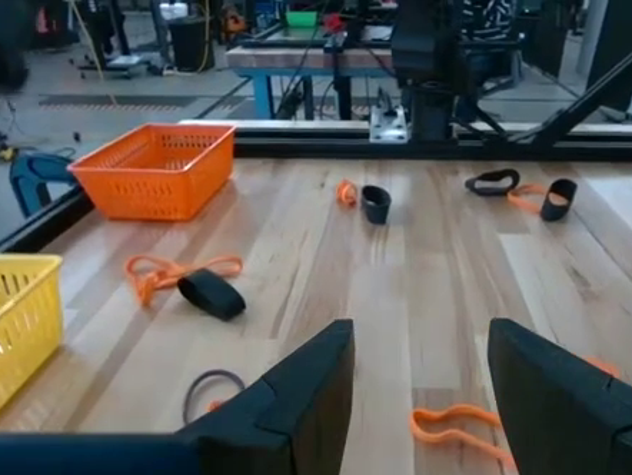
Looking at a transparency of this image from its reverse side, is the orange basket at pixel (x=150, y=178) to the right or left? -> right
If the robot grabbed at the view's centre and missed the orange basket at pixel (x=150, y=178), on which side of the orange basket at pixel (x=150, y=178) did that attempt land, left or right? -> right
